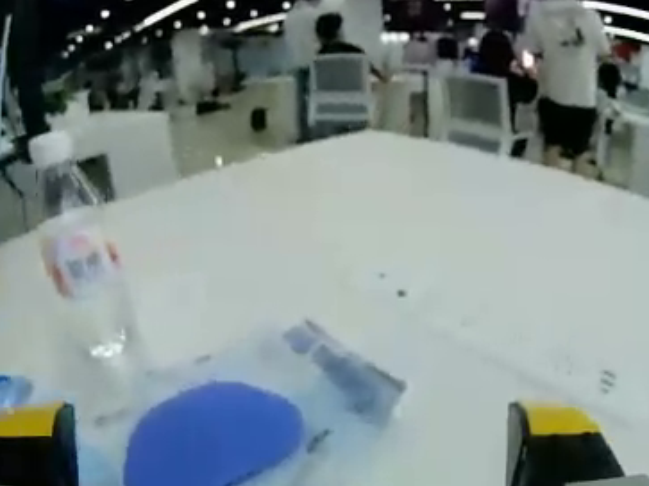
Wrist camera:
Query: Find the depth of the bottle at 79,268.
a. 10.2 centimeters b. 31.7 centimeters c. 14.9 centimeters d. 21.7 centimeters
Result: d.
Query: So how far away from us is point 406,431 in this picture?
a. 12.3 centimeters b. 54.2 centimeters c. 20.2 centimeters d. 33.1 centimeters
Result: c.
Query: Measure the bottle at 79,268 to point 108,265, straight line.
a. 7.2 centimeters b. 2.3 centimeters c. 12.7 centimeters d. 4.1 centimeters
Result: b.
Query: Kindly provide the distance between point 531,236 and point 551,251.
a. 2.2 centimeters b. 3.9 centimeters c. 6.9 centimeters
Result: b.
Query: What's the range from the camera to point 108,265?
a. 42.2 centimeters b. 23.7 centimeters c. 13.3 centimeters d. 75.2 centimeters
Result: b.
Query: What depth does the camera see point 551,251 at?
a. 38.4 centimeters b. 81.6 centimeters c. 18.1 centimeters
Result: a.
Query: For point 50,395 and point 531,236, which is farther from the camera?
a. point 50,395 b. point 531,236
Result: b.
